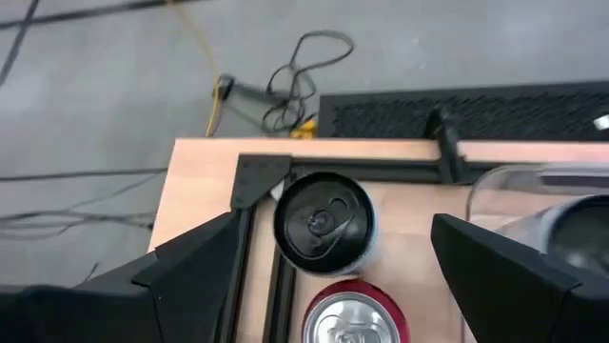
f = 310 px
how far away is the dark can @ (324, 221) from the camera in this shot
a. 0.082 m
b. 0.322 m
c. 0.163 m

c. 0.163 m

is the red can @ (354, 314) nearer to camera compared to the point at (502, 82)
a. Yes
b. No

a. Yes

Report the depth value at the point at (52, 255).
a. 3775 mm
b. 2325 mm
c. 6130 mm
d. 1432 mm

d. 1432 mm

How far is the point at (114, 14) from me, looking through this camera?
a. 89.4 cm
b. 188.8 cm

b. 188.8 cm

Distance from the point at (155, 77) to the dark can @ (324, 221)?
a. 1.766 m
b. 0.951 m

a. 1.766 m

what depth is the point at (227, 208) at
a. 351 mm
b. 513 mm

a. 351 mm

